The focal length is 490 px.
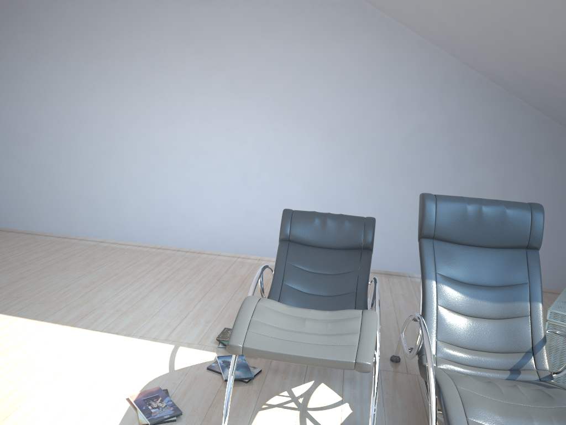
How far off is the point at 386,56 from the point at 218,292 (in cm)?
302

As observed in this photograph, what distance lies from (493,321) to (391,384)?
80 centimetres

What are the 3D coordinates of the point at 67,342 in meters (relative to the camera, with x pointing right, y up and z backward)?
(-1.52, -0.91, -3.46)

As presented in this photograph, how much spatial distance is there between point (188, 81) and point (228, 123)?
66 cm

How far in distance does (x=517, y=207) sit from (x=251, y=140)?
3229 millimetres

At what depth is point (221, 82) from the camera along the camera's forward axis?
18.1 ft

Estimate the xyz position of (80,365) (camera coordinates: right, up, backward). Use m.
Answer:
(-1.31, -0.99, -3.16)

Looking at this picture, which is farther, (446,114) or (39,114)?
(39,114)

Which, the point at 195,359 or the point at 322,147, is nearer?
the point at 195,359

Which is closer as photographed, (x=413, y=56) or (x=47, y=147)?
(x=413, y=56)

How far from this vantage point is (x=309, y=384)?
3.13 m

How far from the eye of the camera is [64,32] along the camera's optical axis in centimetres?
569

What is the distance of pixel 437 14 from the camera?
4097 mm

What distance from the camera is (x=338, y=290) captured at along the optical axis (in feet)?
11.3

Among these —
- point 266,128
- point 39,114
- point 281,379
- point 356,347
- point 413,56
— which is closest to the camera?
point 356,347

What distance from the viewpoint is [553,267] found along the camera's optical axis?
533 centimetres

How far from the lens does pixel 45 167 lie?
6.02 m

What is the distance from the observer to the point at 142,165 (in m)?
5.83

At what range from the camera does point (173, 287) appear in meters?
4.69

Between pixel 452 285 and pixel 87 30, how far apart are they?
4.94 metres

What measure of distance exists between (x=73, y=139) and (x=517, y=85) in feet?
16.1

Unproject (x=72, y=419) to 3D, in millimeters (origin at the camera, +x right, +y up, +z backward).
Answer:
(-1126, -1102, -2617)

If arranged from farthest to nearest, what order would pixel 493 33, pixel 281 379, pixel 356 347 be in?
pixel 493 33, pixel 281 379, pixel 356 347
